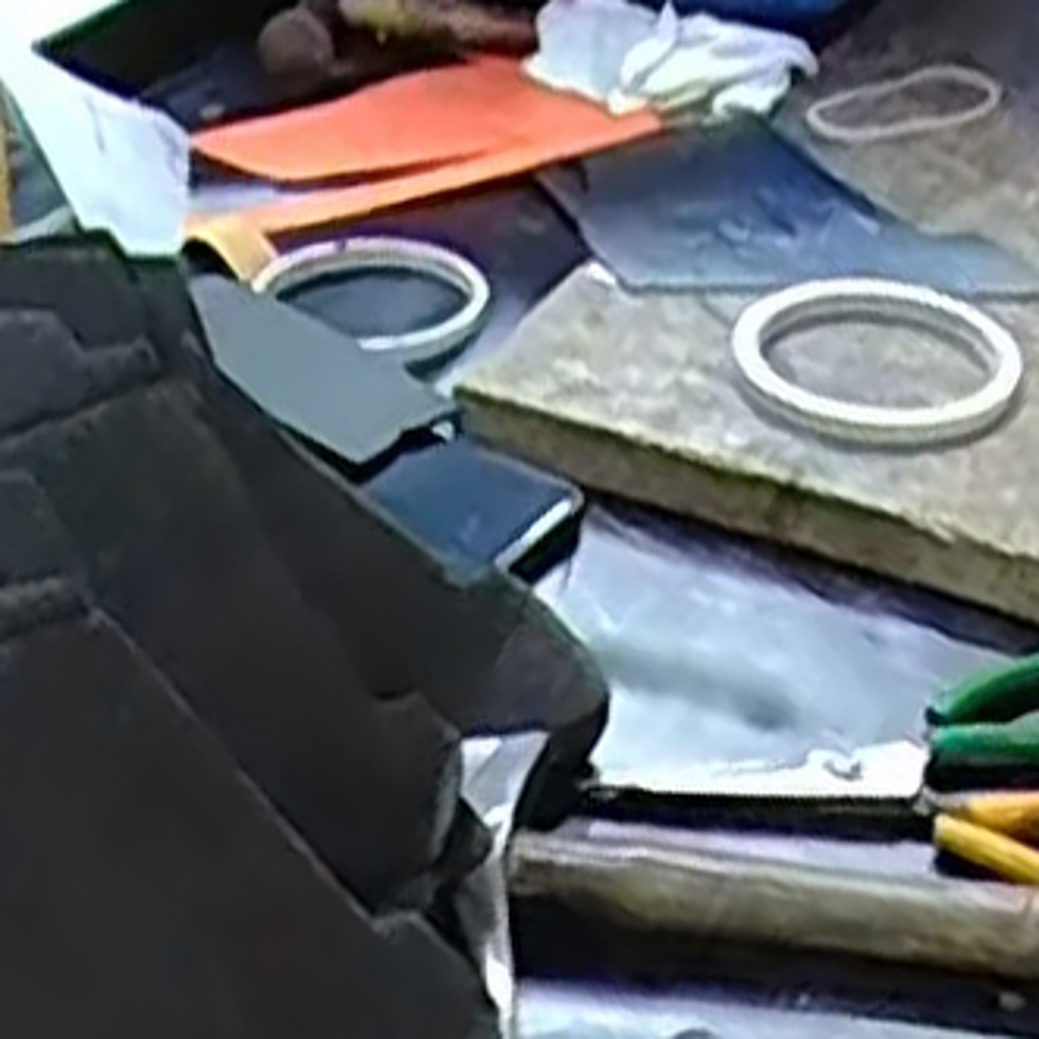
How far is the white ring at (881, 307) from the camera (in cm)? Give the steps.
Edges: (728, 337), (1022, 386)
True size ≈ 9.6 cm
Apparent size = sqrt((1022 - 728)^2 + (386 - 337)^2) = 298 px
Focal length ≈ 2200 px
Depth = focal length * true size / apparent size = 2200 * 9.6 / 298 = 70.9 cm
